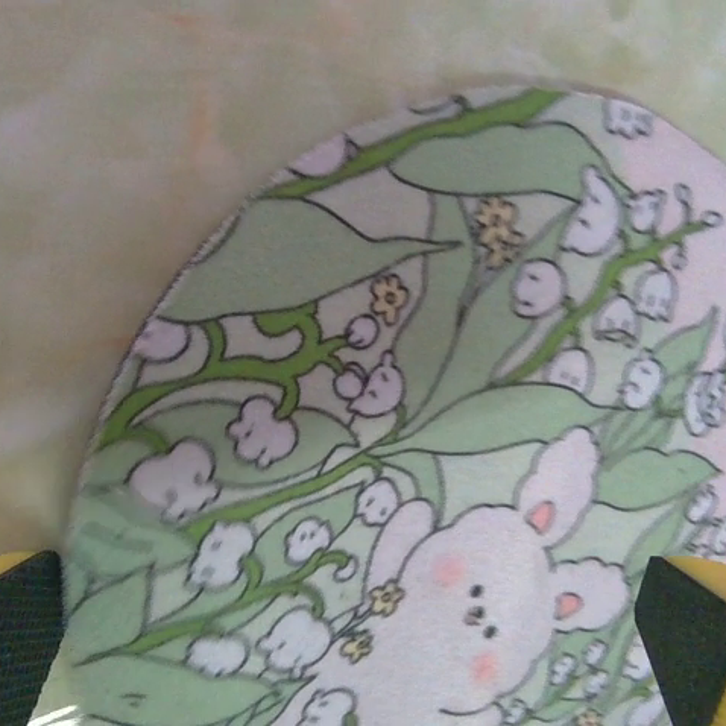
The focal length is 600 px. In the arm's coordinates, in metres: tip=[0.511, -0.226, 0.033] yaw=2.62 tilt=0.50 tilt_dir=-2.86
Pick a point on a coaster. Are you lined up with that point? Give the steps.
Coaster: at (482, 365)
Going straight down, the gripper lands at: (325, 519)
Error right in the image ≈ 0.030 m
Error up in the image ≈ 0.026 m
Image right, in the arm's axes = (cos(yaw), sin(yaw)) = (cos(2.62), sin(2.62)) = (-0.867, 0.498)
Image up, in the arm's axes = (-sin(yaw), cos(yaw)) = (-0.498, -0.867)
Move = error right × image right + error up × image up = 0.030 × (-0.867, 0.498) + 0.026 × (-0.498, -0.867) = (-0.039, -0.008) m
Target = tip + move = (0.511, -0.226) + (-0.039, -0.008) = (0.472, -0.234) m
Length of the move = √((-0.039)² + (-0.008)²) = 0.040 m
Lined up (within 0.02 m)? 0.040 ≥ 0.02, so no
